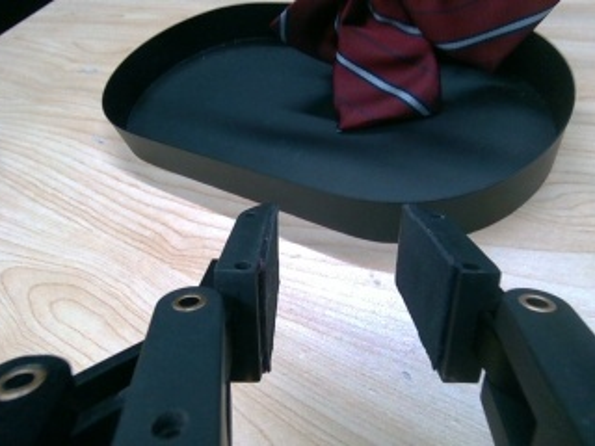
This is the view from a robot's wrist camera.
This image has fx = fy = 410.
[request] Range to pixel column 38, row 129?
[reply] 338 mm
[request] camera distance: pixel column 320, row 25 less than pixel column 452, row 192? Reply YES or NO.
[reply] NO
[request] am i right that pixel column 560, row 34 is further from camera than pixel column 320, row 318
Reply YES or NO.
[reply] YES
